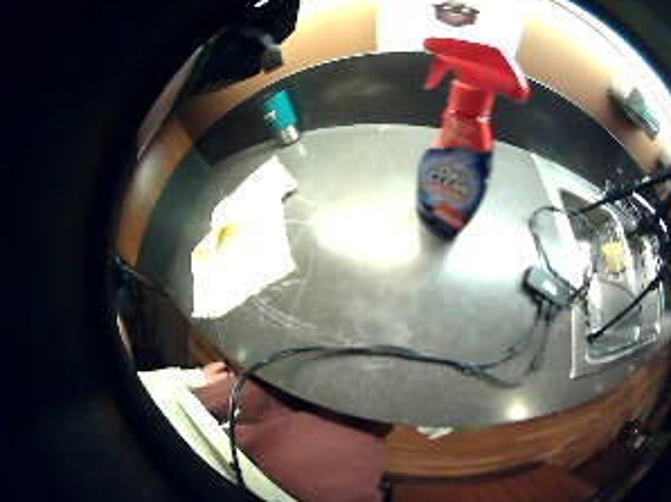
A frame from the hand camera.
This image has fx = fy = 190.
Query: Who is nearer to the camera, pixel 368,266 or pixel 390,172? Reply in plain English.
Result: Pixel 368,266 is nearer.
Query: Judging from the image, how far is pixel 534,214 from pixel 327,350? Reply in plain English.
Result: Straight line: 430 millimetres.
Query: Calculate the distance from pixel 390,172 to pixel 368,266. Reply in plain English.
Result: The distance is about 197 millimetres.
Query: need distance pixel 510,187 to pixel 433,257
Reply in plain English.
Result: About 241 millimetres apart.
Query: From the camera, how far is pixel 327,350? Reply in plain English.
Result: 232 millimetres, roughly.
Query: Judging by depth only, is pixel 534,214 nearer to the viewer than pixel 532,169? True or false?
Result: True
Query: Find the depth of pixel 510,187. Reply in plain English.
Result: Roughly 234 millimetres from the viewpoint.
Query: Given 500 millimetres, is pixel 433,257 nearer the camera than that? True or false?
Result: True
